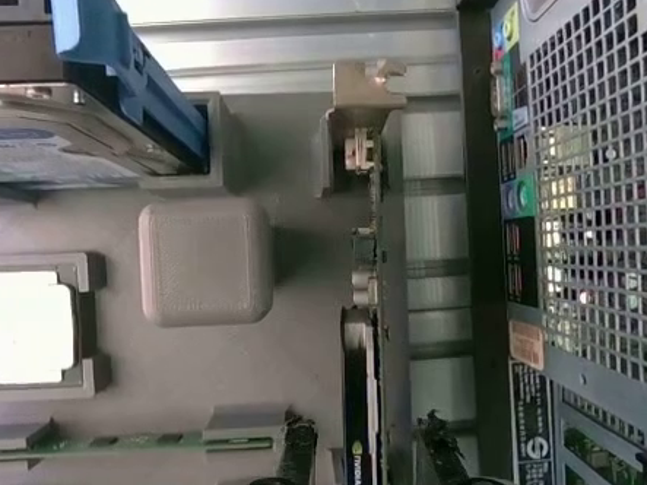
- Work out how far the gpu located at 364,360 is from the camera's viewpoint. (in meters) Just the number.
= 0.197
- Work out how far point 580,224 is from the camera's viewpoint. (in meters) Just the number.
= 0.188
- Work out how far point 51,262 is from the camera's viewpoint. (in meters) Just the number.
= 0.260
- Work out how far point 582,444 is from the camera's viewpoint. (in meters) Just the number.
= 0.227
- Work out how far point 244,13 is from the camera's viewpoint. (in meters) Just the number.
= 0.278
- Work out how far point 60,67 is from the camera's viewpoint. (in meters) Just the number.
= 0.121
